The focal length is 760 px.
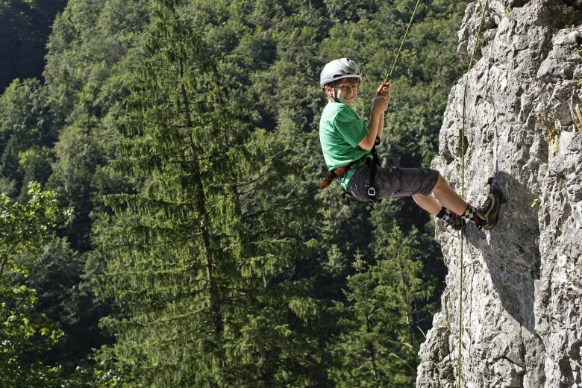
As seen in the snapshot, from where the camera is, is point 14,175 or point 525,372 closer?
point 525,372

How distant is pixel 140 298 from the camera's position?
14.2m

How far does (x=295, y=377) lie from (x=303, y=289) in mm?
2198

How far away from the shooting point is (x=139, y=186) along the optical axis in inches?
1933

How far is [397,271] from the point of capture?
25.3 m

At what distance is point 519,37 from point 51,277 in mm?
46056

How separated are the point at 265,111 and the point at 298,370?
204 feet

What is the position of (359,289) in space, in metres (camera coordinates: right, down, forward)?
(2.40, 3.35, 26.77)

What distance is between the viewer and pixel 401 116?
198ft

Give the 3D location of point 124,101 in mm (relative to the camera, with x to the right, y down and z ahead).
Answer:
(-3164, -1770, 14508)

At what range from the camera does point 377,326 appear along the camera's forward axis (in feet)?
78.6

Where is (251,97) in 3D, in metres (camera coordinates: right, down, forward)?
(-3.97, -9.79, 77.12)

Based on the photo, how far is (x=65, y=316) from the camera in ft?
145

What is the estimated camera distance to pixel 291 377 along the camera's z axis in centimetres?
1942

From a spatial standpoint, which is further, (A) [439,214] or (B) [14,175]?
(B) [14,175]

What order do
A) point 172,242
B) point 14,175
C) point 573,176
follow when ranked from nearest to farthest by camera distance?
point 573,176, point 172,242, point 14,175

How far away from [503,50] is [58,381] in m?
9.16

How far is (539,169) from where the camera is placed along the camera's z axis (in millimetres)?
4969

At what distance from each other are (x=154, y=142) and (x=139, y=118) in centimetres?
65

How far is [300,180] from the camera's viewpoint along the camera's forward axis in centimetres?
5519

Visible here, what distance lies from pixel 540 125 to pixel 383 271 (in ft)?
67.7

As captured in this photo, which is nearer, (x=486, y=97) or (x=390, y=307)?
(x=486, y=97)

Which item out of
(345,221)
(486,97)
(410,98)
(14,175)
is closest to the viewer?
(486,97)
